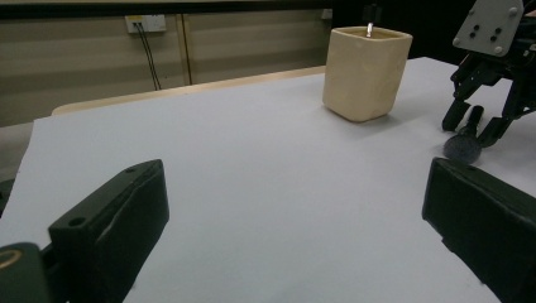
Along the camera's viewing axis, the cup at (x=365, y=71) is 32.2cm out.
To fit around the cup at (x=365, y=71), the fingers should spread 9.8cm.
